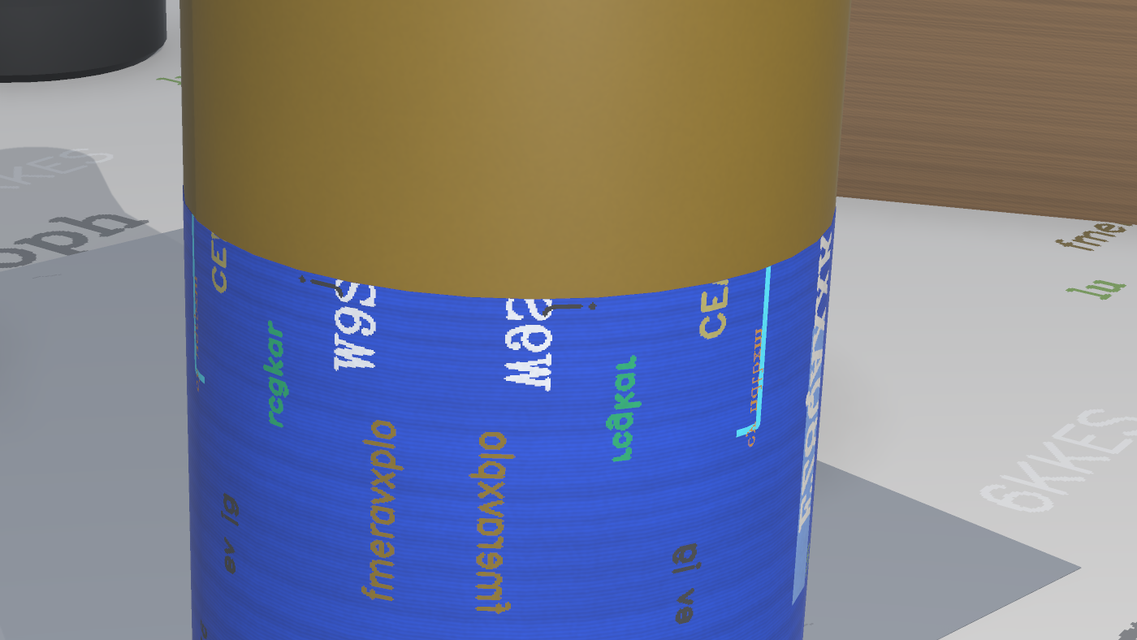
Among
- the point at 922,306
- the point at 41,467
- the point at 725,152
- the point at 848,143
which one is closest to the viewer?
the point at 725,152

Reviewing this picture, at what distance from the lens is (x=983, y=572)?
576mm

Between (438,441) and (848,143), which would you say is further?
(848,143)

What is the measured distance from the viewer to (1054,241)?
2.673 feet

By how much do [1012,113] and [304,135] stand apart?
1.879ft

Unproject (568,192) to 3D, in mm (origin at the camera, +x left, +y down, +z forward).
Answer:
(0, -15, 286)

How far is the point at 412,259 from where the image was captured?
0.289m

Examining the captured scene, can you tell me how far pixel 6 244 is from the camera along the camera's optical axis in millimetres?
774

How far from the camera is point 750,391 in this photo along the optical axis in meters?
0.308

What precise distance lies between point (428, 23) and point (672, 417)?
0.058 meters

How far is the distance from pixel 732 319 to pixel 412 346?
0.132ft

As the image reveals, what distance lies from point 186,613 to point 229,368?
24.3cm

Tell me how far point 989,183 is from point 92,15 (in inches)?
14.16

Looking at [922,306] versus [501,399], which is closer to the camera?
[501,399]

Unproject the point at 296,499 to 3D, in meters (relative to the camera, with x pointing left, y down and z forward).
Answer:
(0.034, 0.023, 0.308)

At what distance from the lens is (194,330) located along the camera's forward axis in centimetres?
32.1

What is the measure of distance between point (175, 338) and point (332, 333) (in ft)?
1.357

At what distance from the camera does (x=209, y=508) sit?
1.064 feet

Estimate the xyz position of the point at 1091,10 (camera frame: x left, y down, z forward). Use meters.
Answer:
(-0.175, -0.103, 0.814)

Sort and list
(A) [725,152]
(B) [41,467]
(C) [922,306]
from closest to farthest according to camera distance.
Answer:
(A) [725,152] → (B) [41,467] → (C) [922,306]

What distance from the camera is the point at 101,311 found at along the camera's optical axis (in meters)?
0.720

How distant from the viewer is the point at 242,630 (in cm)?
32.2
